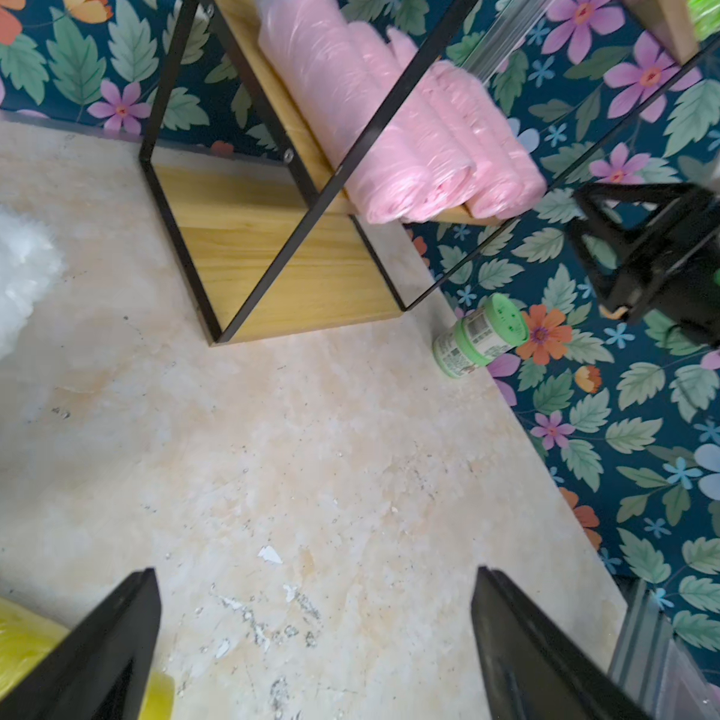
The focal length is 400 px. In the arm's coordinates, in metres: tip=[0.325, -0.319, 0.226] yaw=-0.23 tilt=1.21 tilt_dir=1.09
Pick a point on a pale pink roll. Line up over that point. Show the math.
Pale pink roll: at (305, 36)
Spot straight below the gripper: (128, 656)
Error right in the image ≈ -0.024 m, ignoring height (the point only appears right of the landing spot because of the viewpoint)
Error up in the image ≈ 0.283 m
Image right, in the arm's axes = (cos(yaw), sin(yaw)) = (cos(-0.23), sin(-0.23)) = (0.974, -0.228)
Image up, in the arm's axes = (-sin(yaw), cos(yaw)) = (0.228, 0.974)
Move = error right × image right + error up × image up = -0.024 × (0.974, -0.228) + 0.283 × (0.228, 0.974) = (0.041, 0.281) m
New position = tip + move = (0.325, -0.319) + (0.041, 0.281) = (0.366, -0.038) m
Distance to move = √(0.041² + 0.281²) = 0.284 m
Lined up before moving (within 0.02 m)? 0.284 ≥ 0.02, so no
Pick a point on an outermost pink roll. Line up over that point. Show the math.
Outermost pink roll: at (497, 181)
Spot straight below the gripper: (128, 656)
Error right in the image ≈ 0.166 m
Error up in the image ≈ 0.309 m
Image right, in the arm's axes = (cos(yaw), sin(yaw)) = (cos(-0.23), sin(-0.23)) = (0.974, -0.228)
Image up, in the arm's axes = (-sin(yaw), cos(yaw)) = (0.228, 0.974)
Move = error right × image right + error up × image up = 0.166 × (0.974, -0.228) + 0.309 × (0.228, 0.974) = (0.232, 0.263) m
New position = tip + move = (0.325, -0.319) + (0.232, 0.263) = (0.557, -0.056) m
Distance to move = √(0.232² + 0.263²) = 0.351 m
Lined up before moving (within 0.02 m)? 0.351 ≥ 0.02, so no
